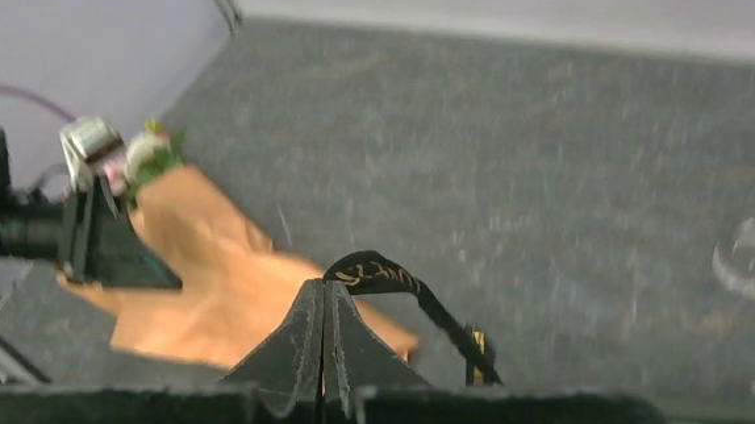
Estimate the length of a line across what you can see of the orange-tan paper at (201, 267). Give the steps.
Physical size ≈ 20.3 cm
Edge pixels: (128, 351), (245, 217)
Apparent size = √((245 - 128)² + (351 - 217)²) = 178 px
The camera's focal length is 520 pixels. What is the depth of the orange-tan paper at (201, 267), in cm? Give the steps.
Depth = focal length × physical size / apparent size = 520 × 20.3 / 178 = 59.3 cm
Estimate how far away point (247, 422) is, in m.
0.035
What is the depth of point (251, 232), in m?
0.634
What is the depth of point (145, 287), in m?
0.464
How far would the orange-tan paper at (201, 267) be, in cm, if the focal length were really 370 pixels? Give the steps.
Depth = focal length × physical size / apparent size = 370 × 20.3 / 178 = 42.2 cm
